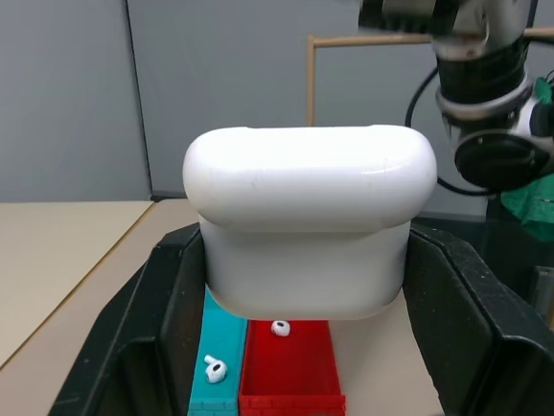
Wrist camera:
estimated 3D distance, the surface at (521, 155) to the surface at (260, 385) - 11.2 in
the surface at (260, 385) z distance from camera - 11.3 in
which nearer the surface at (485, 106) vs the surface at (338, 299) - the surface at (338, 299)
